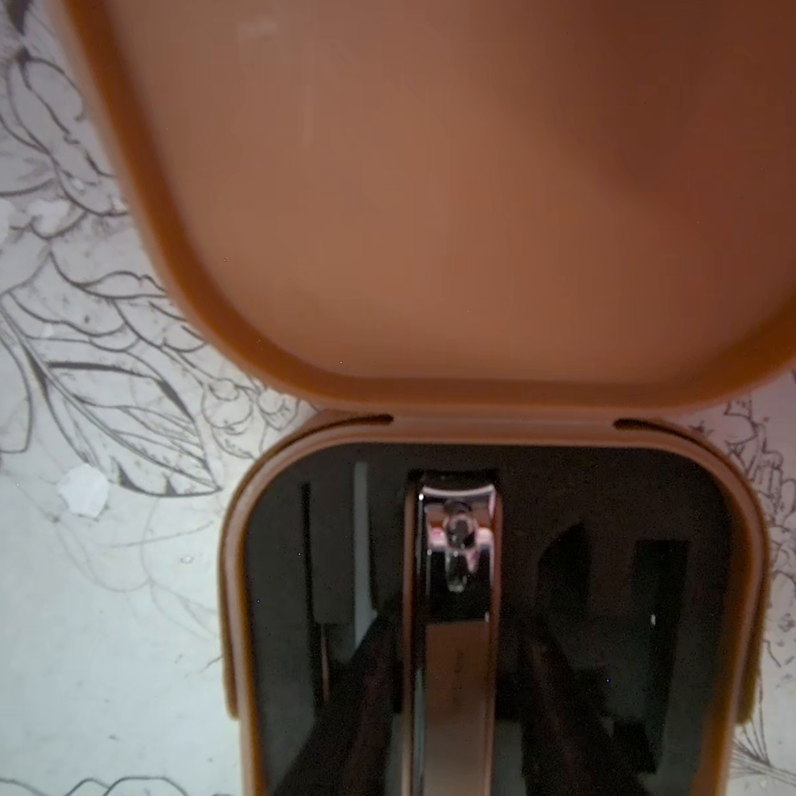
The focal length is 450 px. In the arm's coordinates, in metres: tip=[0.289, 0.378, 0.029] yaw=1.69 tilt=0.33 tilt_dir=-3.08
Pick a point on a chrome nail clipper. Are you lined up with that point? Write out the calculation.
Chrome nail clipper: pixel (455, 551)
Spot straight below the gripper: (460, 643)
Gap right in the image ~ -0.001 m
Gap up in the image ~ 0.023 m
Image right, in the arm's axes = (cos(yaw), sin(yaw)) = (cos(1.69), sin(1.69)) = (-0.119, 0.993)
Image up, in the arm's axes = (-sin(yaw), cos(yaw)) = (-0.993, -0.119)
Move = gap right * image right + gap up * image up = -0.001 * (-0.119, 0.993) + 0.023 * (-0.993, -0.119) = (-0.023, -0.004) m
New position = tip + move = (0.289, 0.378) + (-0.023, -0.004) = (0.266, 0.374) m
Length of the move = sqrt((-0.023)**2 + (-0.004)**2) = 0.023 m
Lined up (within 0.02 m)? 0.023 >= 0.02, so no
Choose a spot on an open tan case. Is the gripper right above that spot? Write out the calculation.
Open tan case: pixel (237, 585)
Spot straight below the gripper: (460, 643)
Gap right in the image ~ -0.043 m
Gap up in the image ~ 0.016 m
Image right, in the arm's axes = (cos(yaw), sin(yaw)) = (cos(1.69), sin(1.69)) = (-0.119, 0.993)
Image up, in the arm's axes = (-sin(yaw), cos(yaw)) = (-0.993, -0.119)
Move = gap right * image right + gap up * image up = -0.043 * (-0.119, 0.993) + 0.016 * (-0.993, -0.119) = (-0.011, -0.045) m
New position = tip + move = (0.289, 0.378) + (-0.011, -0.045) = (0.278, 0.333) m
Length of the move = sqrt((-0.011)**2 + (-0.045)**2) = 0.046 m
Lined up (within 0.02 m)? 0.046 >= 0.02, so no
